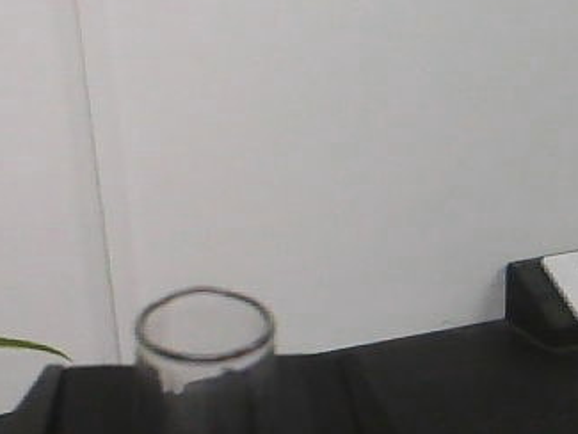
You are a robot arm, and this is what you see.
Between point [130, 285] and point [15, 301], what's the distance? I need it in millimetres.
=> 115 millimetres
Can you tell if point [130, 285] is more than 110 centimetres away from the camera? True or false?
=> False
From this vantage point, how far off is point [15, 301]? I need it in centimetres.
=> 84.1 centimetres
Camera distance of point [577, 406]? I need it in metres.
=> 0.849 metres
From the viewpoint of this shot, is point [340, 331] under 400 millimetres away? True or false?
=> False
